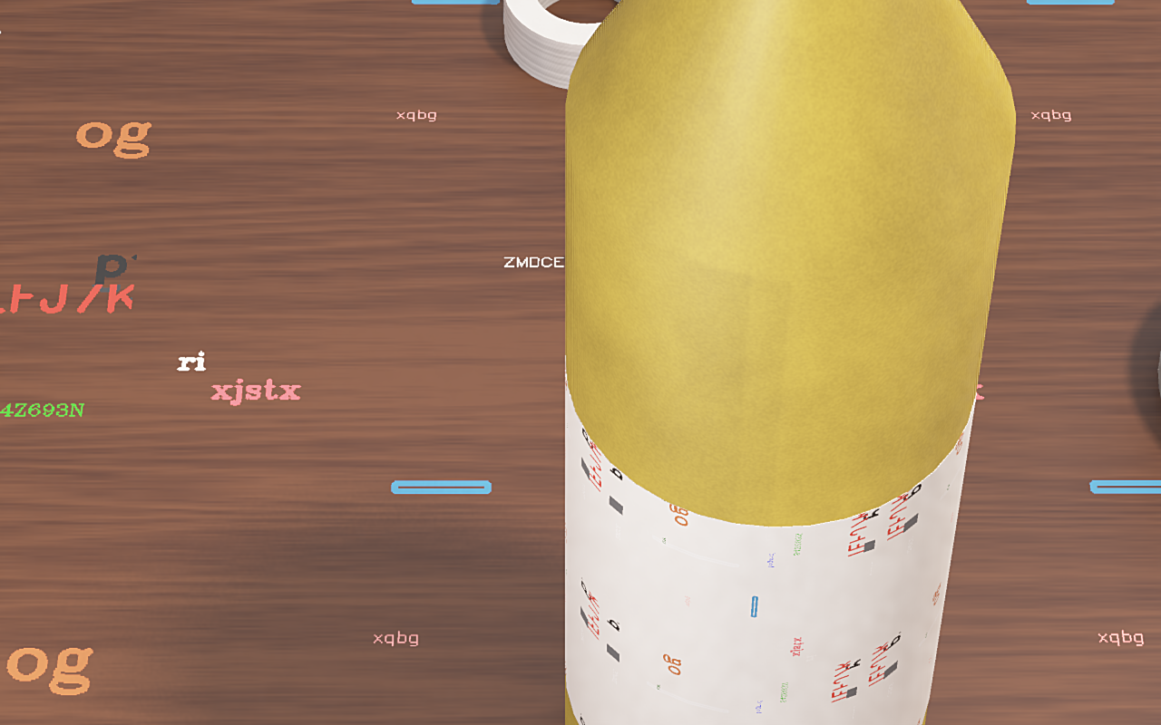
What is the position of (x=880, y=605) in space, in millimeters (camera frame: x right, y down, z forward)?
(65, 52, 701)

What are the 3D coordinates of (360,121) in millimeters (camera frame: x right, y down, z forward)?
(-65, -71, 955)

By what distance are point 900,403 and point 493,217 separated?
302 millimetres

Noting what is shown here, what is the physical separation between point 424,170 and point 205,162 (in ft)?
0.209

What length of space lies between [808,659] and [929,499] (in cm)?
4.8

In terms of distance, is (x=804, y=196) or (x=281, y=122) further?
(x=281, y=122)

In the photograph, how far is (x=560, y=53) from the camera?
0.953 metres

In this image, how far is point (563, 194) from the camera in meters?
0.937

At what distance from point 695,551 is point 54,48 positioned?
37.1cm

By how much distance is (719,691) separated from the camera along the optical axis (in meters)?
0.716

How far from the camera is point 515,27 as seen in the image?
3.149 feet

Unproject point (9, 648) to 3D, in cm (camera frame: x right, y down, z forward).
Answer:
(-14.7, 7.3, 83.5)

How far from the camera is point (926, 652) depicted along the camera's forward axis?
0.742 meters

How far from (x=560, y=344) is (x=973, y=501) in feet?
0.403

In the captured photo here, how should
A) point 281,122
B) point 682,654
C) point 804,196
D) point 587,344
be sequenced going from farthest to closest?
point 281,122 > point 682,654 > point 587,344 > point 804,196

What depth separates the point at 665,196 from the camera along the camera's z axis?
0.610 m

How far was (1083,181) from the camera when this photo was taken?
941 millimetres

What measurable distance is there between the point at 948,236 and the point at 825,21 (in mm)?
52

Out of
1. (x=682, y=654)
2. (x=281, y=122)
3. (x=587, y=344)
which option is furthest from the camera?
(x=281, y=122)

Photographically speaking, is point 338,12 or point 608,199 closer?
point 608,199

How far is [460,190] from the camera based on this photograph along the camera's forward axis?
3.076 ft

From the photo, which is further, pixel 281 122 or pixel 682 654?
pixel 281 122

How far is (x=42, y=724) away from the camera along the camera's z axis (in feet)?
2.691
